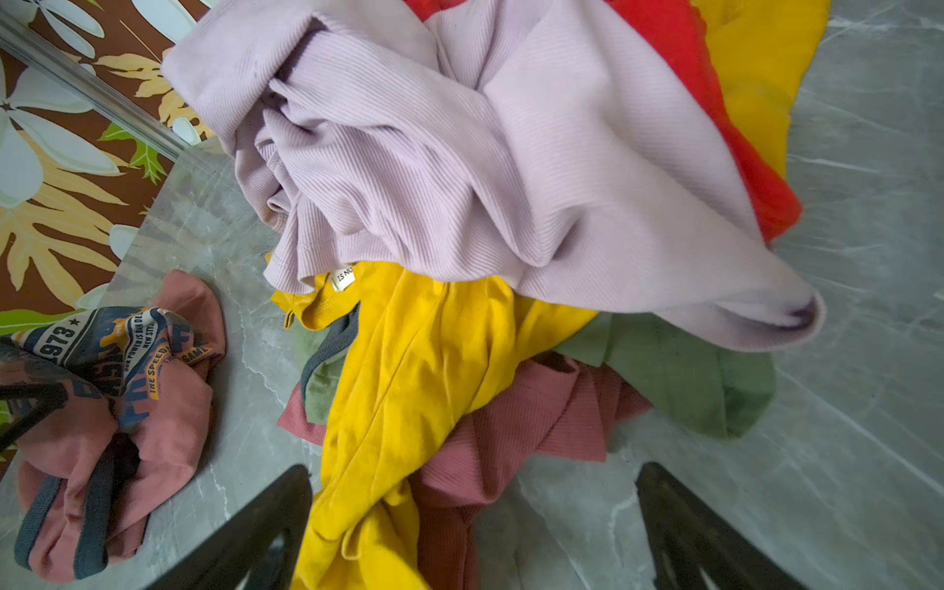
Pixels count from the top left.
side shift to align with the cloth at x=129, y=359 (centimeters): 32.5 left
jaw tip to the lilac garment at x=493, y=140 distance (centimeters): 11.4
TCP correction for the red garment at x=666, y=21 (centimeters): 9.6 right; 12.6 up
